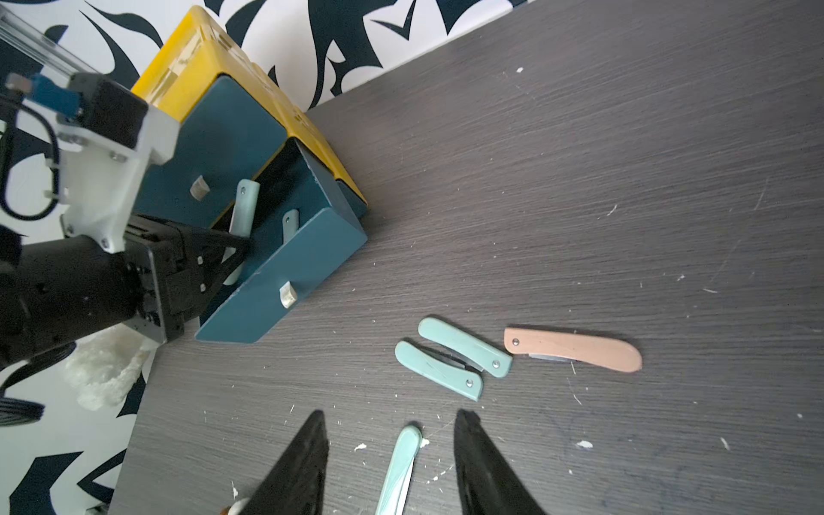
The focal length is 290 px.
remaining stroke from fingertips to the peach knife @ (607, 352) (centimeters) = 11.5
the peach knife left-right offset from the gripper axis (centimeters; use signs: + is left) = -16.7
